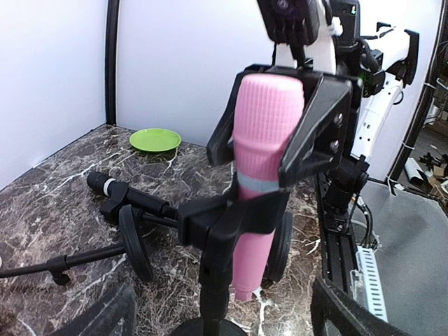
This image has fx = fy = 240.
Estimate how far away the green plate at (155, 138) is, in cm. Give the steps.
Actual size ≈ 15.3 cm
Opposite edges: (129, 140), (181, 140)
Size in the image = 181 - 129 = 52 px
Depth = focal length * actual size / size in the image = 240 * 15.3 / 52 = 70.6 cm
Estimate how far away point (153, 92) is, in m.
0.76
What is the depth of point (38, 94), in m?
0.49
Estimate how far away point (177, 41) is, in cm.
65.4
